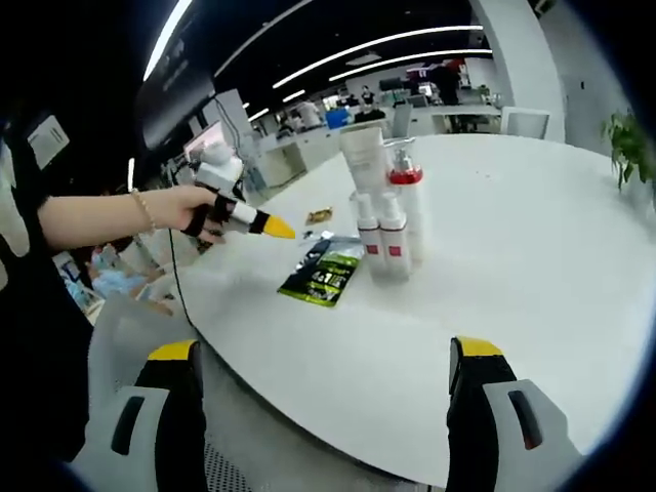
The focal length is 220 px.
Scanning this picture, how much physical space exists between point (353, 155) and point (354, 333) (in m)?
0.22

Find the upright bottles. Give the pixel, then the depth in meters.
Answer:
[384,232], 0.241 meters

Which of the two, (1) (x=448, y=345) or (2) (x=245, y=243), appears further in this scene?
(2) (x=245, y=243)

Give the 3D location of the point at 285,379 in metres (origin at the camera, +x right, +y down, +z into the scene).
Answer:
(-0.045, 0.151, 0.212)

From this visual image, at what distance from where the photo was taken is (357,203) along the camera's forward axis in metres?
0.24

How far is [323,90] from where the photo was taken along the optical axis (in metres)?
4.47

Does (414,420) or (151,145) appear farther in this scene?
(151,145)

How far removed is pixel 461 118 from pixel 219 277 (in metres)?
3.54

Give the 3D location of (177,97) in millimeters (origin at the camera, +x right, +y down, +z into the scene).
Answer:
(-523, -534, 500)

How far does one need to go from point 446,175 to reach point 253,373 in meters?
0.58

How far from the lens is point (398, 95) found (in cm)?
425.9

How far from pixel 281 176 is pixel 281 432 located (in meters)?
3.98

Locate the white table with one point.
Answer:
[533,267]

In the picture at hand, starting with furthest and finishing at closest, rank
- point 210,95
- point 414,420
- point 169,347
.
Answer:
point 210,95
point 414,420
point 169,347

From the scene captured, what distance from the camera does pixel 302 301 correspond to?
30.9 cm

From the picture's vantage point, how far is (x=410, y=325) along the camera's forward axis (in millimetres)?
218

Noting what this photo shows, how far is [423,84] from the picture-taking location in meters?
3.40

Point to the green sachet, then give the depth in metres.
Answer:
(320, 279), 0.333 metres

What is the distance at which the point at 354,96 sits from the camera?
4610 mm

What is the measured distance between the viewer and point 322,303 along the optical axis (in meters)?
0.29
